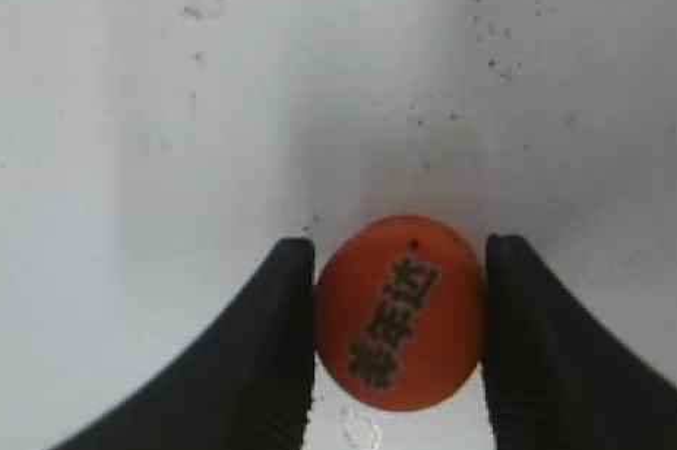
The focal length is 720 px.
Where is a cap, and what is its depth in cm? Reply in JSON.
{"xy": [399, 313], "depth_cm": 11.0}
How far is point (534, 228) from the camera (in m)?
0.14
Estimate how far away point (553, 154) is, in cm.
13.4
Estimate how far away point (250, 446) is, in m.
0.07
